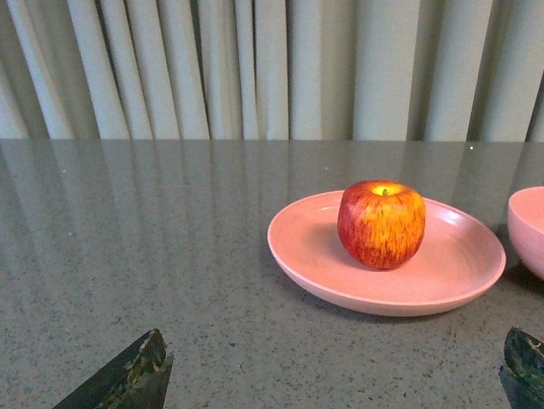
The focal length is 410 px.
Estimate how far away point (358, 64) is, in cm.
67.0
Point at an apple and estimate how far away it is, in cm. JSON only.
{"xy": [382, 224], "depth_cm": 30.2}
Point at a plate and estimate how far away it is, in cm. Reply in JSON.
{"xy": [312, 264], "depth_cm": 34.3}
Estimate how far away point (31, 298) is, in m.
0.309
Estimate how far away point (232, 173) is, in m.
0.567
